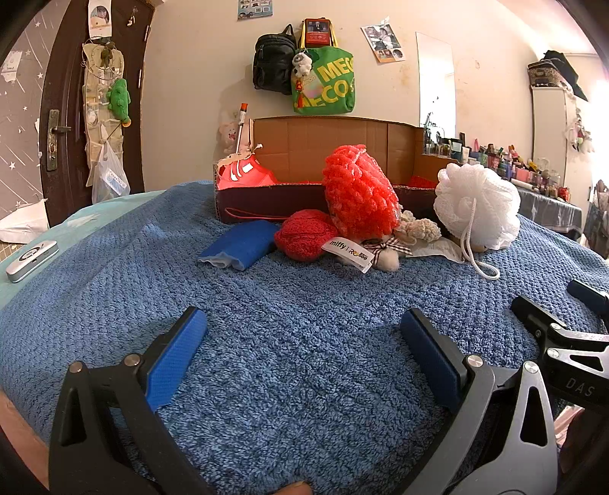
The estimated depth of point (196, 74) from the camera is 98.6 cm.
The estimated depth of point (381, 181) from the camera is 15.6 cm.
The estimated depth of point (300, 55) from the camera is 83.8 cm.
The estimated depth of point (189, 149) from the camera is 117.2 cm.
